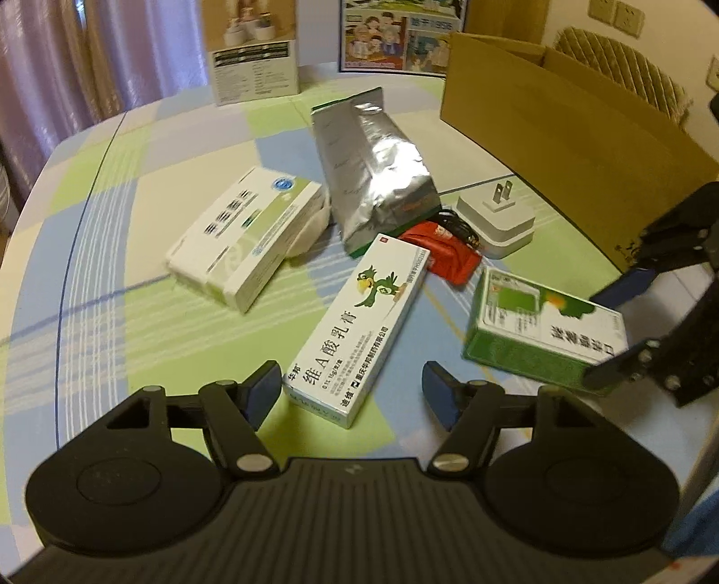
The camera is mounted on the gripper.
What's the camera depth reading for the point at <330, 395>? Reply in plain English. Maybe 159 mm.
Of the point at <473, 261> and the point at <535, 52>, which is a longer way from the camera? Reply in plain English. Probably the point at <535, 52>.
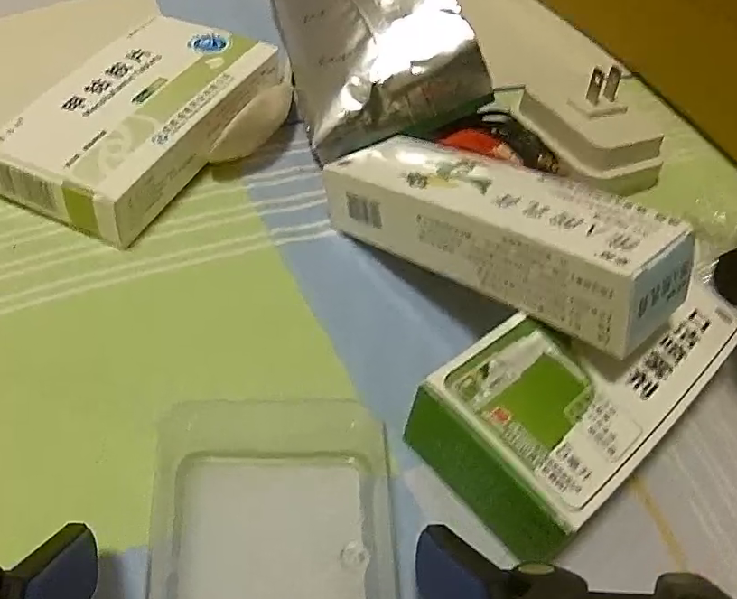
What's the camera depth reading for the point at <456, 395>? Reply in plain English. Maybe 154 mm.
Of the point at <508, 365> and the point at <264, 152>, which is a longer way from the camera? Reply in plain English. Probably the point at <264, 152>.
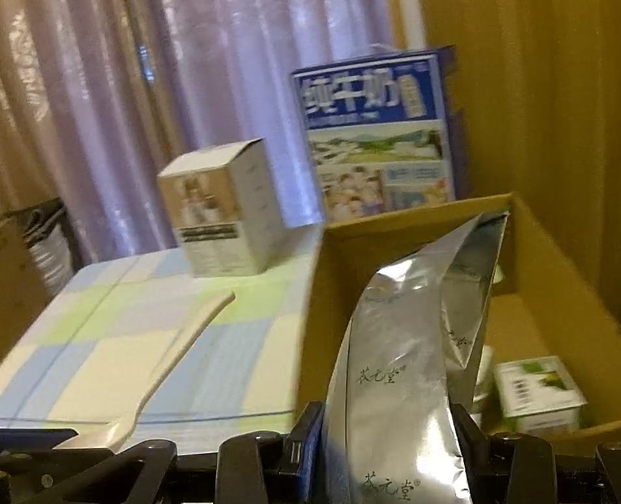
What's the camera depth reading for the point at <197, 437>? Reply in plain English. Maybe 465 mm.
Of the point at <280, 57> and the point at <508, 291>, which is a longer way from the camera? Reply in plain English. Probably the point at <280, 57>.
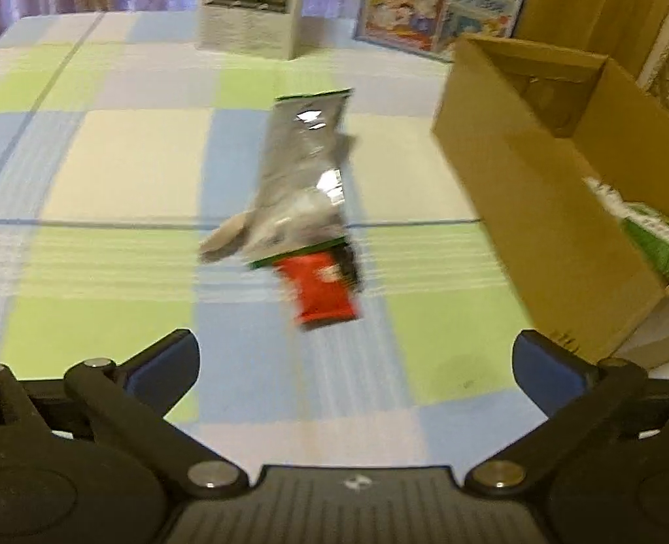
What's the camera depth reading for the point at <49, 388>? Reply in plain English. Maybe 88 mm.
Of the point at <135, 313> and the point at <17, 61>, which is a longer way from the camera? Reply in plain English. Probably the point at <17, 61>.
